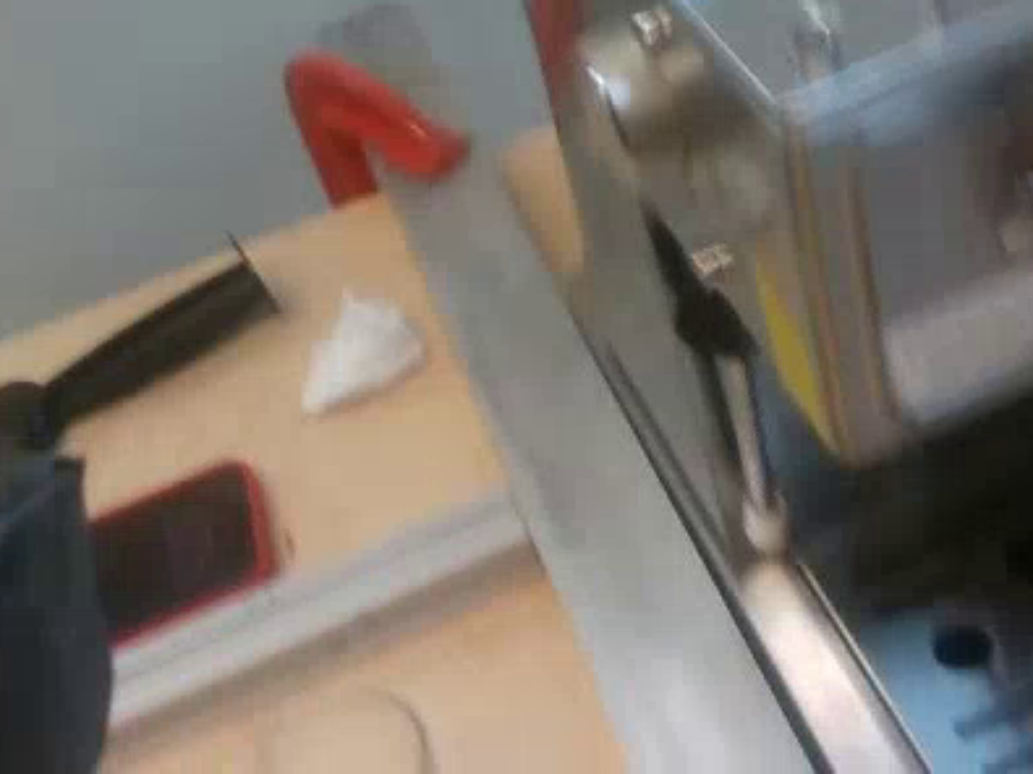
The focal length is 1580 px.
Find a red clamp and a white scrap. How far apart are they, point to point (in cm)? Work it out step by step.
Red clamp: at (343, 108), depth: about 75.1 cm
White scrap: at (372, 343), depth: about 69.3 cm
Gap in the image plane: about 10.8 cm
Depth gap = 75.1 - 69.3 = 5.8 cm
Distance = sqrt(gap in the image plane^2 + depth gap^2) = sqrt(10.8^2 + 5.8^2) = 12.3 cm
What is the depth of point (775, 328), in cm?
34.6
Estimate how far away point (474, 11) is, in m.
1.014
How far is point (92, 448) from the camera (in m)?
0.716
